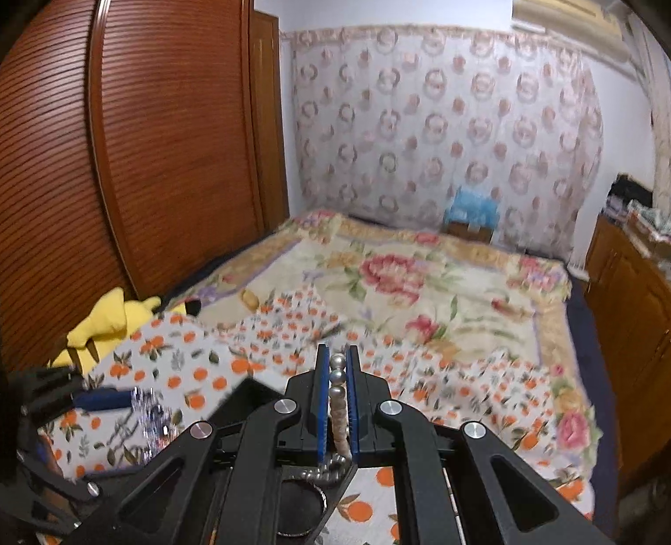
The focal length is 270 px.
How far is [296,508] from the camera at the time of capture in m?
0.165

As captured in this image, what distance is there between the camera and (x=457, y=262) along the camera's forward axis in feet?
3.495

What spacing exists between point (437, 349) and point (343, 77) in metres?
1.908

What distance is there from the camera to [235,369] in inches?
12.04

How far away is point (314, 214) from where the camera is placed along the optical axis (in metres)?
1.417

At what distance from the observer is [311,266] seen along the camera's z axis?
1071 mm

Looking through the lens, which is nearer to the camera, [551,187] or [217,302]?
[217,302]

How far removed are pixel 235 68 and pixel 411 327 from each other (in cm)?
125.5

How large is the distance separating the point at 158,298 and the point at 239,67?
1023 mm

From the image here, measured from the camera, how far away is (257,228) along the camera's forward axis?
1.313 meters

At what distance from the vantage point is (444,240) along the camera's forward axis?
1194 millimetres

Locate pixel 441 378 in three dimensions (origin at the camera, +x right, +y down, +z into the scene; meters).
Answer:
(0.234, 0.232, 0.531)

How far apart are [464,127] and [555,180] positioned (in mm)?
715

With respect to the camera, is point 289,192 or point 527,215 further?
point 289,192

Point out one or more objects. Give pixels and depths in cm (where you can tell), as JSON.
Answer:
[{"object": "bead necklace", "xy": [338, 387]}, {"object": "yellow plush toy", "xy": [107, 316], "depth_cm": 48.9}, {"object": "floral quilt", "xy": [405, 273], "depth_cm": 100.9}, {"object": "brown slatted wardrobe", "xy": [120, 168], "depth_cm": 60.5}]

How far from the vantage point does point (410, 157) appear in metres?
1.738

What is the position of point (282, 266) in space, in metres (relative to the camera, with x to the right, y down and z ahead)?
(-0.203, -0.025, 1.024)
